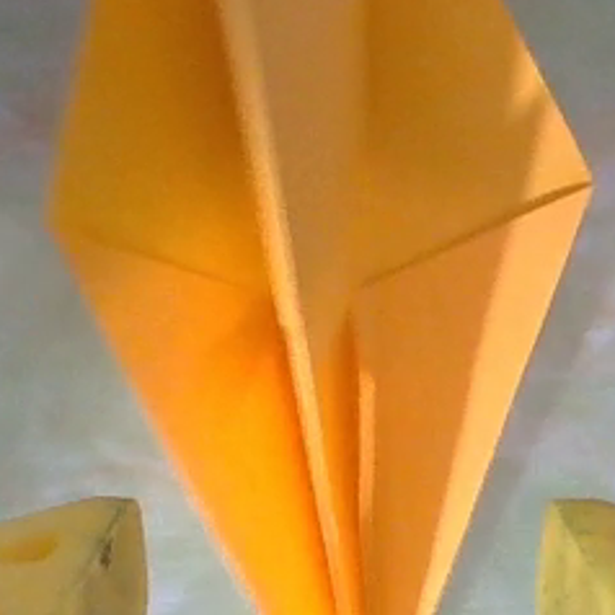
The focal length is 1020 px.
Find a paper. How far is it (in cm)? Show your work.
Pixel: (324, 184)
Edge pixels: (115, 350), (564, 127)
Span in the image = sqrt((564 - 115)^2 + (350 - 127)^2) = 501 px
True span: about 9.9 cm
Distance = focal length * true span / span in the image = 1020 * 9.9 / 501 = 20.2 cm
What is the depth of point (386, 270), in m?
0.206
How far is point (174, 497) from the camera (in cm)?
21.2
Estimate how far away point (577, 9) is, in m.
0.225
